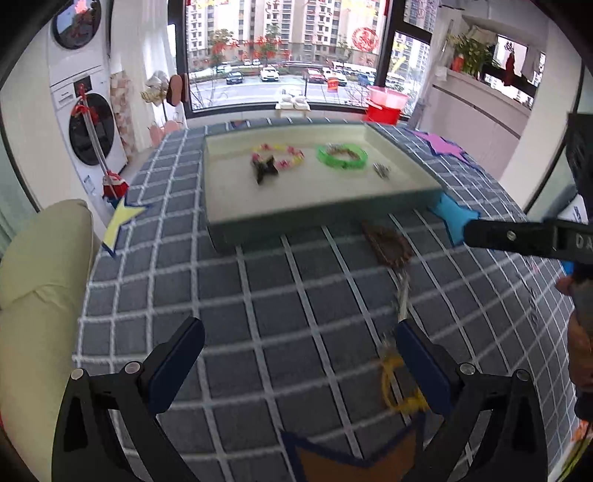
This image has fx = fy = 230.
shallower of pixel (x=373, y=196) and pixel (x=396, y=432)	Pixel (x=396, y=432).
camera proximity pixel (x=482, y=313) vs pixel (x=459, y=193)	Pixel (x=482, y=313).
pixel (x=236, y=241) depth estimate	19.9 cm.
